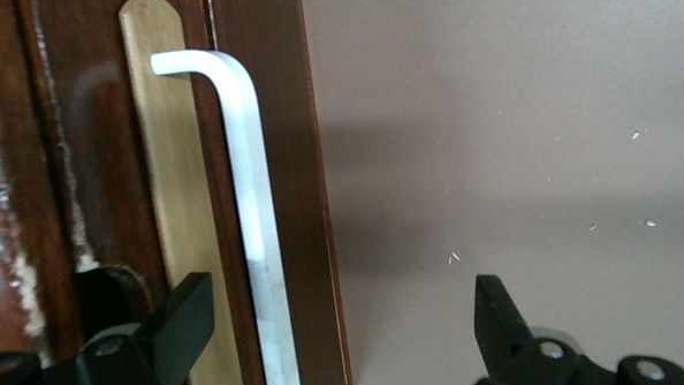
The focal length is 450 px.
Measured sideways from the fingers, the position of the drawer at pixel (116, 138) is 7.1 cm left.
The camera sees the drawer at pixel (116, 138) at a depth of 14.1 cm.
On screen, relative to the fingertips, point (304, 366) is lower.
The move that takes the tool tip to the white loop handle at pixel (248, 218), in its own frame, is 3.3 cm left, 3.2 cm up and 0.4 cm back.
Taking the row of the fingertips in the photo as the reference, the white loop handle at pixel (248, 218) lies above it.
